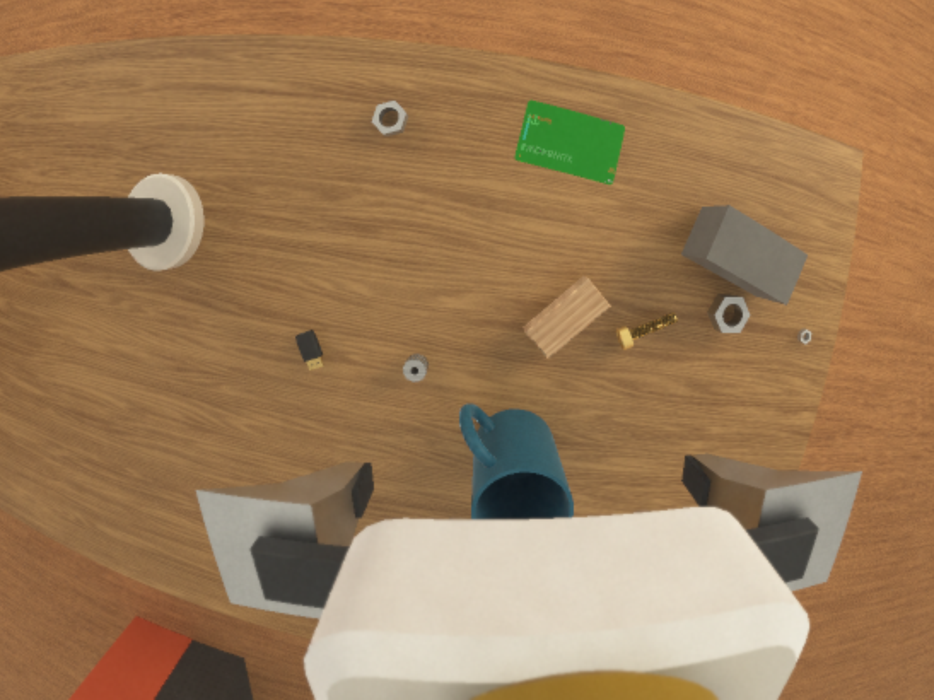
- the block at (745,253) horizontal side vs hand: Right
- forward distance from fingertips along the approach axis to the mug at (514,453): 20.0 centimetres
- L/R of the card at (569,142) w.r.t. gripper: Right
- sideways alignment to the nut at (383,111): Left by 10.2 centimetres
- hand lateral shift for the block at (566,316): Right by 4.8 centimetres
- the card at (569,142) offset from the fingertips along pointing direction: 29.5 centimetres
